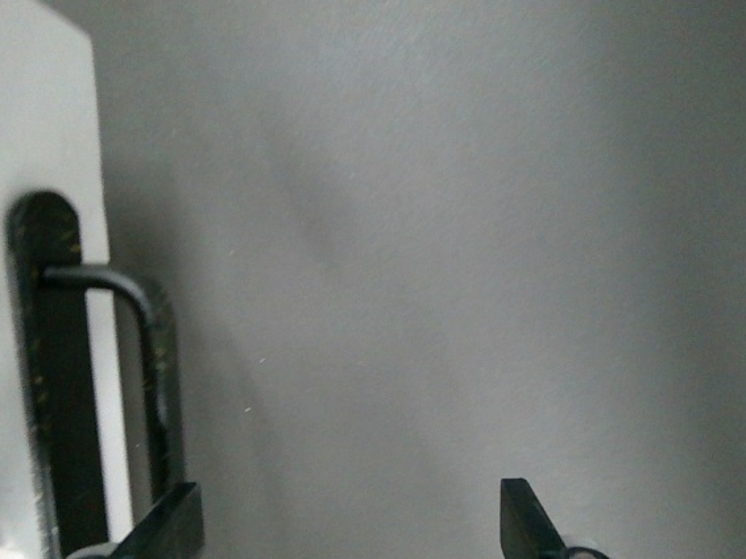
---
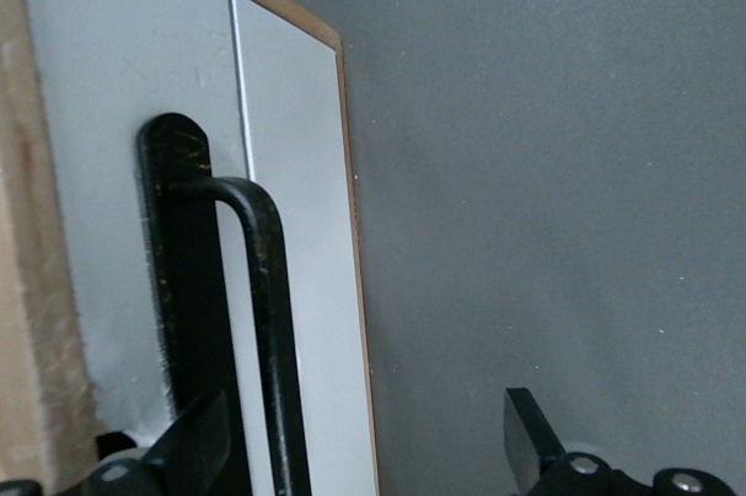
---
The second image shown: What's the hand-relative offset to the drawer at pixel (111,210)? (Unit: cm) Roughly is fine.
left by 7 cm, then up by 7 cm, then back by 3 cm
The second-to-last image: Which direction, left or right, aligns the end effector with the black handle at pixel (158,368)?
left
